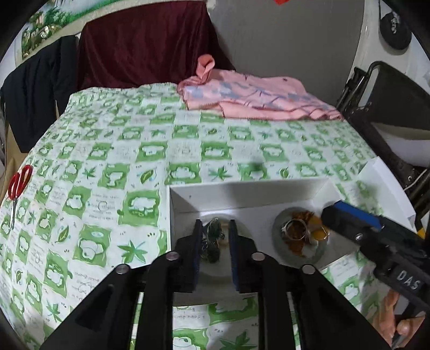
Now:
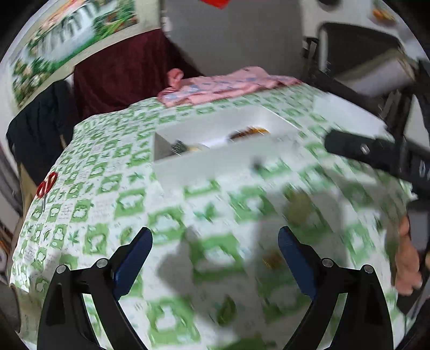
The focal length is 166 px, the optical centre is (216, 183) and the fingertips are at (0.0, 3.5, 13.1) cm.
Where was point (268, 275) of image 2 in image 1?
out of view
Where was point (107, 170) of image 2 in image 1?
[90, 210]
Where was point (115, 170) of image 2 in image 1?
[101, 218]
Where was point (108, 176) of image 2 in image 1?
[90, 227]
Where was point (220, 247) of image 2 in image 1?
out of view
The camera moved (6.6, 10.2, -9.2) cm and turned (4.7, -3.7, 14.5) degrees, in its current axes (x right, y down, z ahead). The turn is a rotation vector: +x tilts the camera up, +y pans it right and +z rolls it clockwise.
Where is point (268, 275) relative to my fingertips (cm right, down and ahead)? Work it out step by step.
In image 1: out of view, so can't triangulate
Depth by eye ≈ 11.4 cm
Right of the camera ≈ 4.2 cm
Down from the camera ≈ 7.4 cm
Offset = (right, down, depth) - fingertips = (4.2, 7.4, 11.4) - (0.0, 3.5, 13.1) = (4.2, 3.9, -1.7) cm
If I closed now, would that point be between the fingertips? no
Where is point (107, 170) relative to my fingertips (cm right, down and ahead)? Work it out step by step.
In image 1: (90, 210)
Lens distortion: too large to triangulate
Depth by eye ≈ 24.8 cm
Right of the camera ≈ -19.1 cm
Down from the camera ≈ -2.3 cm
Offset = (right, down, depth) - fingertips = (-19.1, -2.3, 24.8) - (0.0, 3.5, 13.1) = (-19.1, -5.8, 11.7) cm
If I closed now, would that point be between the fingertips? no
